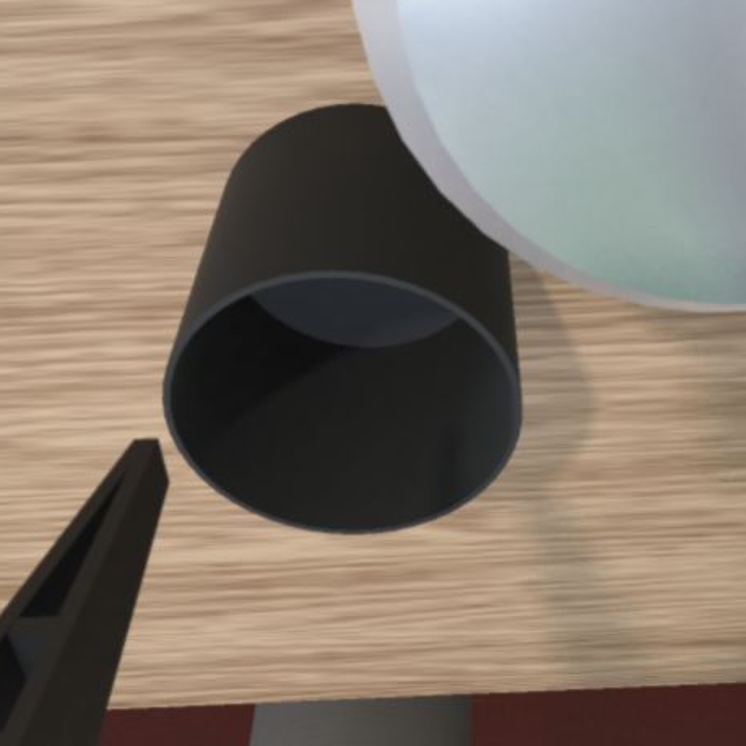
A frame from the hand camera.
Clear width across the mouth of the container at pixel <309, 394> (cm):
6.0 cm
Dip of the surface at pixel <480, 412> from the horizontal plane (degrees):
90 deg
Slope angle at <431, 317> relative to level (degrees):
0 deg
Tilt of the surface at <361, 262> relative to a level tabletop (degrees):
90 deg
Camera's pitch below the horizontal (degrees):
49 deg
